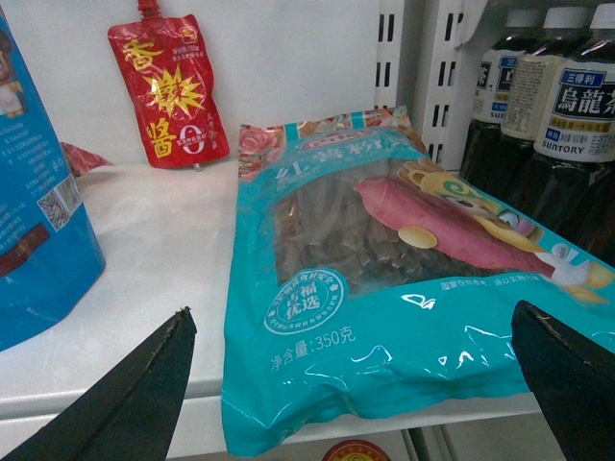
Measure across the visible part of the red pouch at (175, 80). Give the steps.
True size ≈ 9.2 cm
Edges: (130, 96), (211, 69)
Apparent size = √((211 - 130)² + (96 - 69)²) = 85 px
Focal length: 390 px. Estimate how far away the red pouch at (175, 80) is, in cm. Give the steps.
Distance from the camera = focal length · true size / apparent size = 390 · 9.2 / 85 = 42.2 cm
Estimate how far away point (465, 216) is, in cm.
23.4
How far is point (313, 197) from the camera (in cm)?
28.2
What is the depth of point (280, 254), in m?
0.240
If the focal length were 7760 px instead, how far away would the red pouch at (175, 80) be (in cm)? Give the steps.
Distance from the camera = focal length · true size / apparent size = 7760 · 9.2 / 85 = 839.9 cm
